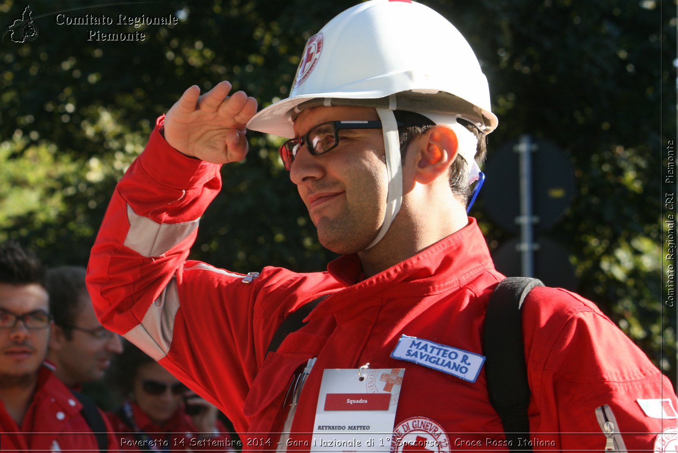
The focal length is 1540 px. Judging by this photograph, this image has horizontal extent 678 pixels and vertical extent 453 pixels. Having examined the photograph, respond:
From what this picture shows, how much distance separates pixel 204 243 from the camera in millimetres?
12234

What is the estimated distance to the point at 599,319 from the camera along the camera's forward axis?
3.84 meters

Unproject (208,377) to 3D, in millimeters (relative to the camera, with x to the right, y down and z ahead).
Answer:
(-458, 527, 5375)

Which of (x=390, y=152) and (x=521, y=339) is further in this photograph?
(x=390, y=152)

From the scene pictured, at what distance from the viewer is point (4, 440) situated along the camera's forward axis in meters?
7.60

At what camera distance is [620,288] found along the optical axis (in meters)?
12.9

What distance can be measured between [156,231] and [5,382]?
313 cm

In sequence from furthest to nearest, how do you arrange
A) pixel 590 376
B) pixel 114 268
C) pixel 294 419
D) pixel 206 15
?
pixel 206 15 → pixel 114 268 → pixel 294 419 → pixel 590 376

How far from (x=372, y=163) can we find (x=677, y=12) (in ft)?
26.2

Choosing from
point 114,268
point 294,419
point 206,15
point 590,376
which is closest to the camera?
point 590,376

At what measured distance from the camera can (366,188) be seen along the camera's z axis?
15.3ft

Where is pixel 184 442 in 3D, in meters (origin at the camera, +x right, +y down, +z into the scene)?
(-0.86, 1.20, 8.56)

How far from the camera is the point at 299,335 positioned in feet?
15.2

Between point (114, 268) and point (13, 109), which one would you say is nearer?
point (114, 268)

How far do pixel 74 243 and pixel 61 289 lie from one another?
3185 mm

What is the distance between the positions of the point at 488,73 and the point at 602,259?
2100mm

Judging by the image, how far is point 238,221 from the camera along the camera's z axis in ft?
38.9

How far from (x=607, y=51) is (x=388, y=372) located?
8.46 meters

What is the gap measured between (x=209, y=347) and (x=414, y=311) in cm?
113

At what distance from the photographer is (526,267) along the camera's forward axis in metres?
9.42

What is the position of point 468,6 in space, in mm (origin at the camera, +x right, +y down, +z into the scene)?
(979, -1665, 11656)

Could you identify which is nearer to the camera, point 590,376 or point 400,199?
point 590,376

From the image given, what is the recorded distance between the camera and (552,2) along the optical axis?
12750 millimetres
